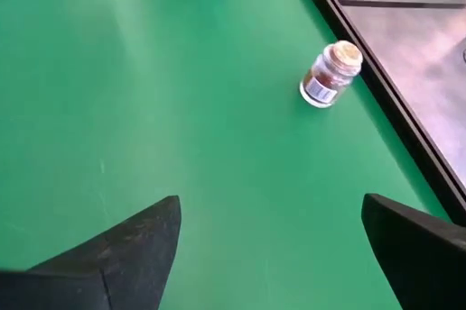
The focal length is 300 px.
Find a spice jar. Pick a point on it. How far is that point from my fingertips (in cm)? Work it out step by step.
Where the fingertips would meet: pixel (268, 212), depth: about 10.9 cm
Spice jar: pixel (336, 67), depth: about 26.3 cm
Forward = object depth - fingertip depth = 26.3 - 10.9 = 15.4 cm
Right of the fingertips: about 7.6 cm
Down from the fingertips: about -10.4 cm
Total distance = sqrt(forward^2 + right^2 + down^2) = sqrt(15.4^2 + 7.6^2 + (-10.4)^2) = 20.1 cm
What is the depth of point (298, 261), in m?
0.221
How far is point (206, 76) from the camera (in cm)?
28.2
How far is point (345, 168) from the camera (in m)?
0.277
